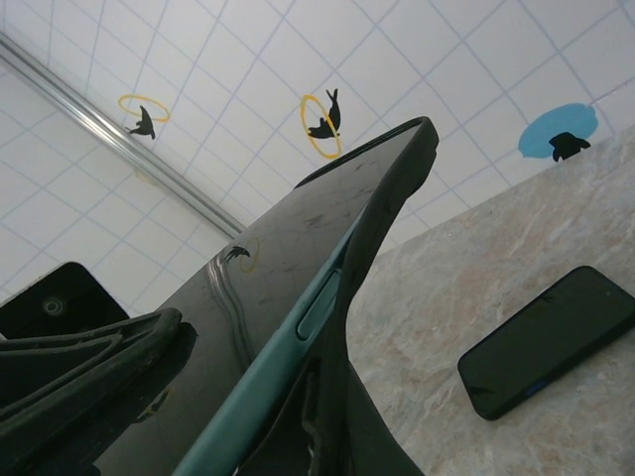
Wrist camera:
Which is farther away in this picture, point (464, 395) or point (419, 223)?
Answer:
That's point (419, 223).
Which is farther away in this picture, point (310, 328) or point (50, 138)?
Answer:
That's point (50, 138).
Which is farther away in this picture, point (359, 45) or point (86, 405)?
Answer:
That's point (359, 45).
